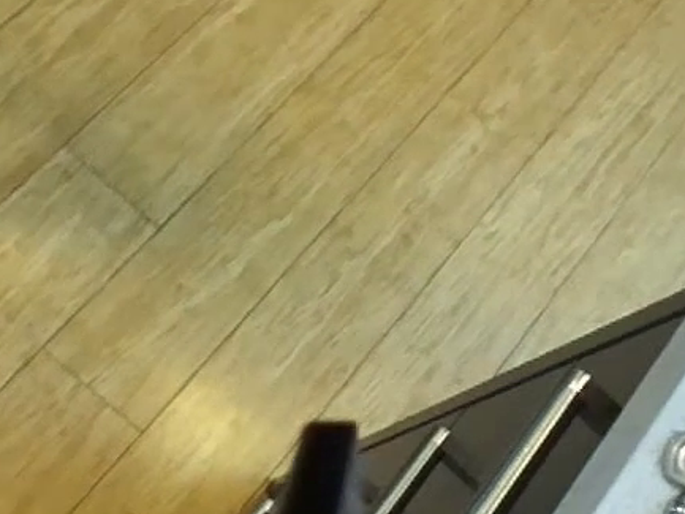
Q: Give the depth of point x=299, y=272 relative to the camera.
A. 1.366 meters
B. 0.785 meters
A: A. 1.366 meters
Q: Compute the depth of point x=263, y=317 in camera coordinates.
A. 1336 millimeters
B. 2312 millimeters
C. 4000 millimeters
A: A. 1336 millimeters
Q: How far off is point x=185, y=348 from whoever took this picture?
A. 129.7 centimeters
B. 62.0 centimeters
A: A. 129.7 centimeters
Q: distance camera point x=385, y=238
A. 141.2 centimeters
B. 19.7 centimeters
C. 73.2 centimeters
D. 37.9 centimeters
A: A. 141.2 centimeters
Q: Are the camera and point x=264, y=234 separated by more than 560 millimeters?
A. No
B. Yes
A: B. Yes
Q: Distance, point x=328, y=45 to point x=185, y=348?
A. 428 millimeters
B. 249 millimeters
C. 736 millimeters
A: A. 428 millimeters
